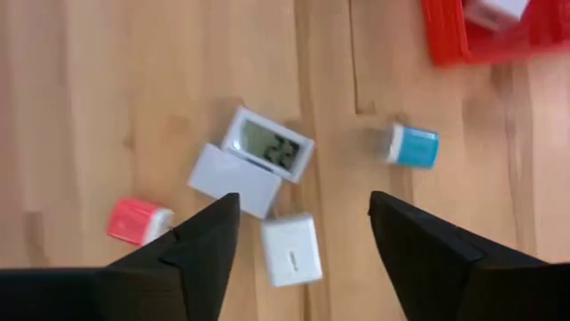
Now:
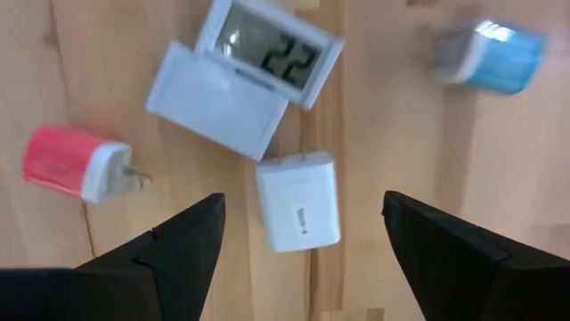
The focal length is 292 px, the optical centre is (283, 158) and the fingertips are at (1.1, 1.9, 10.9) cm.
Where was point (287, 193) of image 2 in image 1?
[282, 240]
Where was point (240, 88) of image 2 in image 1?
[250, 171]
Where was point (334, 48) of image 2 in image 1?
[309, 143]
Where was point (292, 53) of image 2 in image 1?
[283, 147]
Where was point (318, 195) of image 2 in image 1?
[303, 241]
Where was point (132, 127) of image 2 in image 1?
[176, 197]
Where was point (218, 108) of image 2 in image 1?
[235, 183]
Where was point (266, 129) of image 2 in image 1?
[267, 197]
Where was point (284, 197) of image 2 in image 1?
[280, 243]
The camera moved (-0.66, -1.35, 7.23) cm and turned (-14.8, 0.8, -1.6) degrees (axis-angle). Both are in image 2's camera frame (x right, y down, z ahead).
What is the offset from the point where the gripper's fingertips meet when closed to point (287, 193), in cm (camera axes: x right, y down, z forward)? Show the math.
Same point in image 1: (282, 240)
Lens distortion: small
Corrected for the turn = (282, 240) rotated by (14.8, -0.8, 1.6) degrees = (277, 162)
Shift in y = 162 - 193 = -31 px
Pixels from centre = 162 - 158 = 4 px
Depth = (focal length * move down - pixels from centre * move ahead) / shift = (292 * (-1.35) - 4 * 7.23) / (-31) = (-394.2 - 28.92) / (-31) = -423.12 / (-31) = 13.6 cm
Right of the camera = (x - centre x) * depth / focal length = (287 - 283) * 13.6 / 292 = 0.2 cm
Down from the camera = (y - centre y) * depth / focal length = (193 - 158) * 13.6 / 292 = 1.6 cm
Offset = (right, down, depth) - fingertips = (0.2, 1.6, 13.6) - (1.1, 1.9, 10.9) = (-0.9, -0.3, 2.7) cm
Between the fingers? no
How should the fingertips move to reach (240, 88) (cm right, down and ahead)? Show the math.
Same point in image 1: (250, 171)
Lens distortion: small
Corrected for the turn = (250, 171) rotated by (14.8, -0.8, 1.6) degrees = (246, 94)
Shift in x = 246 - 240 = 6 px, too small to triangulate
Estimated depth: about 14.3 cm
Right of the camera = (x - centre x) * depth / focal length = (240 - 283) * 14.3 / 292 = -2.1 cm
Down from the camera = (y - centre y) * depth / focal length = (88 - 158) * 14.3 / 292 = -3.4 cm
Offset = (right, down, depth) - fingertips = (-2.1, -3.4, 14.3) - (1.1, 1.9, 10.9) = (-3.2, -5.3, 3.4) cm
Between the fingers? no
